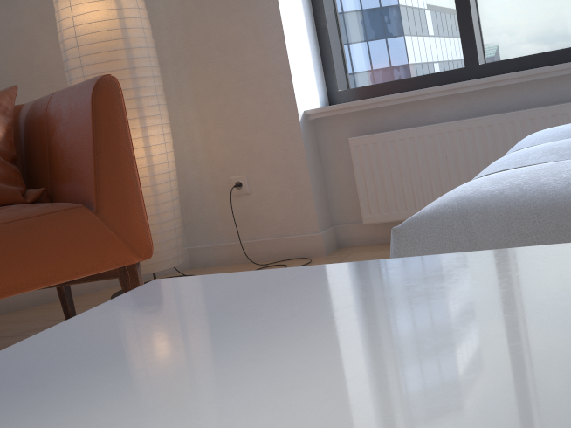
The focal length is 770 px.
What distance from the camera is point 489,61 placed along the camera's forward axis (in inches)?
127

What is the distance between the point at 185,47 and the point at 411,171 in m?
1.10

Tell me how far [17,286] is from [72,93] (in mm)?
598

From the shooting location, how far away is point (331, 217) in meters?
3.31

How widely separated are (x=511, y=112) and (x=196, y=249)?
147 cm

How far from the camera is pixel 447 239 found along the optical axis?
107 centimetres

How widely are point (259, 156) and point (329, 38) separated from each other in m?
0.62

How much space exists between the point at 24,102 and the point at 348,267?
2808mm

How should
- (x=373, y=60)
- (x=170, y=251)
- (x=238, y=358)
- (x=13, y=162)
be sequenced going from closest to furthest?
(x=238, y=358), (x=13, y=162), (x=170, y=251), (x=373, y=60)

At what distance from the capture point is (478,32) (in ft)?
10.4

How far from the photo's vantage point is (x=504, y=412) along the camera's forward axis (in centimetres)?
34

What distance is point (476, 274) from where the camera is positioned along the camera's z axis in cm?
58

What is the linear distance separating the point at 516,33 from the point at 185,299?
110 inches

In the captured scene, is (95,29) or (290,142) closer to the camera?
(95,29)

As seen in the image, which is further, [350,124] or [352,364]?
[350,124]

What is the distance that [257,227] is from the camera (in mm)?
3304

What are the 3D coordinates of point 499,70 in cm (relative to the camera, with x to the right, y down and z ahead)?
(86, -58, 308)

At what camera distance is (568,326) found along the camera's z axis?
430mm

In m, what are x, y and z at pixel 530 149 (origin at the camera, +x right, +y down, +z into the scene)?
(0.50, -0.13, 1.57)

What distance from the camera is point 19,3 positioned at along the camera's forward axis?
10.5 ft

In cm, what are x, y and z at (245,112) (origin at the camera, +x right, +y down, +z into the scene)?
(-16, -42, 322)

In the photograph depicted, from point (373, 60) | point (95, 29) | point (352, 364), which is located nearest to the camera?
point (352, 364)

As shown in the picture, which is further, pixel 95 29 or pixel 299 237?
pixel 299 237
